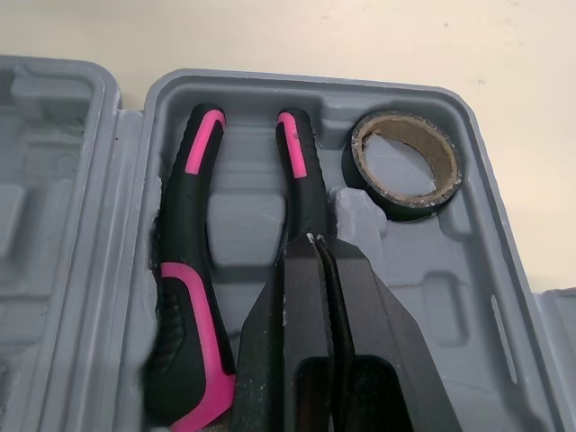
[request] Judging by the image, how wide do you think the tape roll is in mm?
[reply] 42 millimetres
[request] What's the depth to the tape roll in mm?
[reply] 136 millimetres
